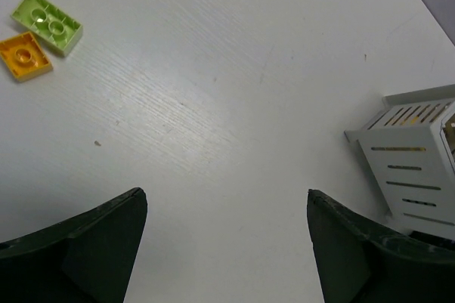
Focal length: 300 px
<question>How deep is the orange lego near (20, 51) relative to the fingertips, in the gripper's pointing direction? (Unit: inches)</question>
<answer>6.3 inches</answer>
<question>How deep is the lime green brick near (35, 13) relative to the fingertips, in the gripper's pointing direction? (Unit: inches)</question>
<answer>7.6 inches</answer>
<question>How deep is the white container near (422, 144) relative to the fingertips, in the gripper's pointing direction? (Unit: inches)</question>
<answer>6.4 inches</answer>
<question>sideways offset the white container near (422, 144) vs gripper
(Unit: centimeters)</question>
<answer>23.1 centimeters right</answer>
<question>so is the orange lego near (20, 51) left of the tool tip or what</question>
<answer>Yes</answer>
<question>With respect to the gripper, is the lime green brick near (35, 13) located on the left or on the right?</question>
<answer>Left</answer>
